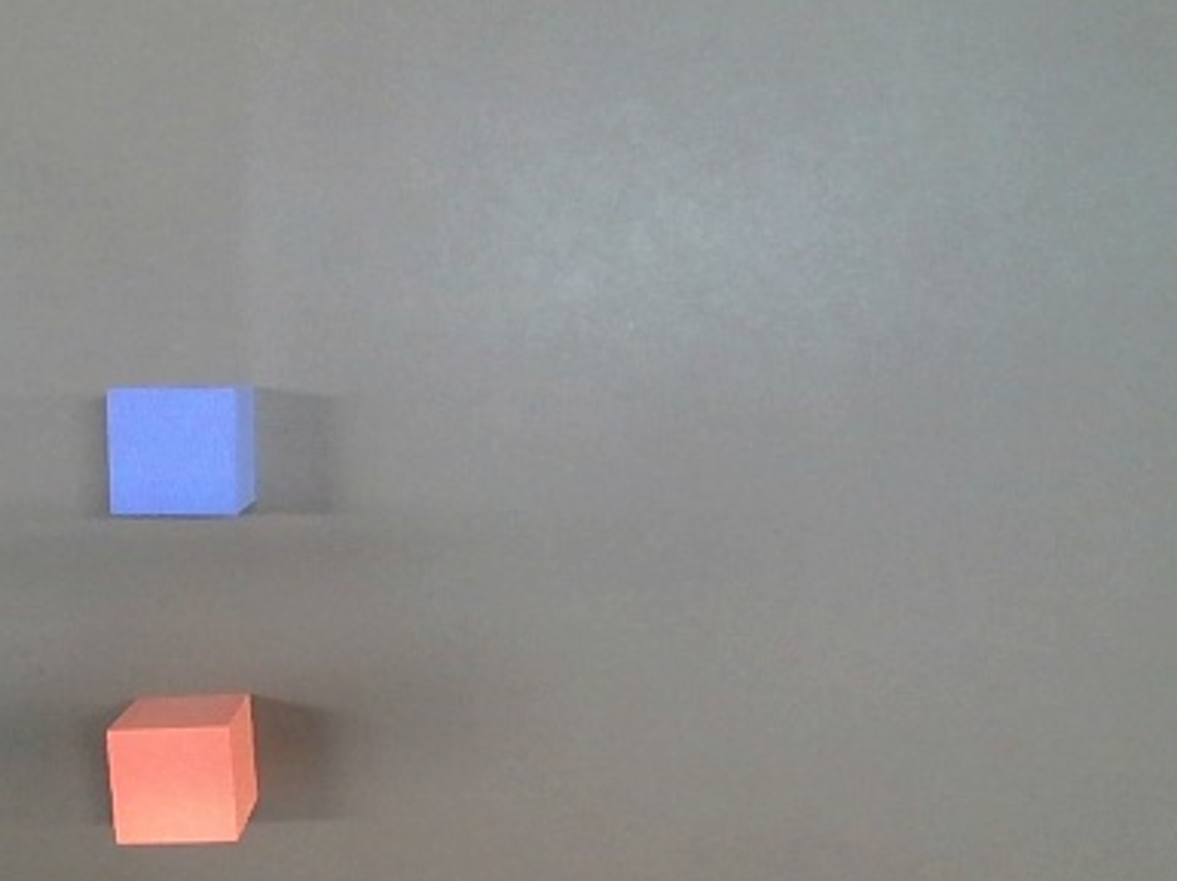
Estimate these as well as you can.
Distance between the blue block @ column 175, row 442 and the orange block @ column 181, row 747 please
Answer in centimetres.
Approximately 15.1 cm.
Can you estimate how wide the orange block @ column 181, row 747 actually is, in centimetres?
Approximately 7.3 cm.
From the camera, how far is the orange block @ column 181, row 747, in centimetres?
Approximately 58.5 cm.
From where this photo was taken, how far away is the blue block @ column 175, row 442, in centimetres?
Approximately 55.2 cm.
